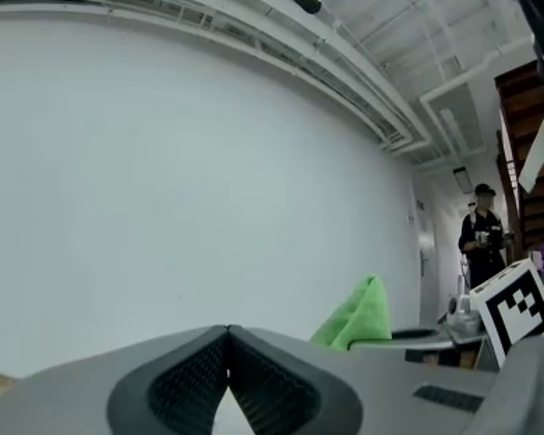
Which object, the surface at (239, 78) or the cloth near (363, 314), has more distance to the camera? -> The surface at (239, 78) is further.
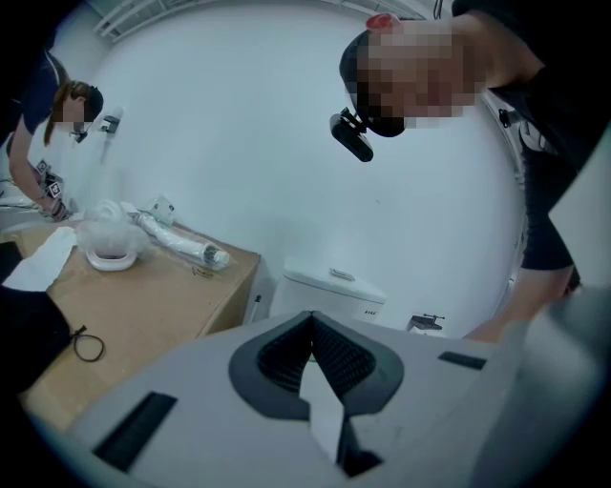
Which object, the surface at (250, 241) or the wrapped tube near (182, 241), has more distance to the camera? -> The surface at (250, 241) is further.
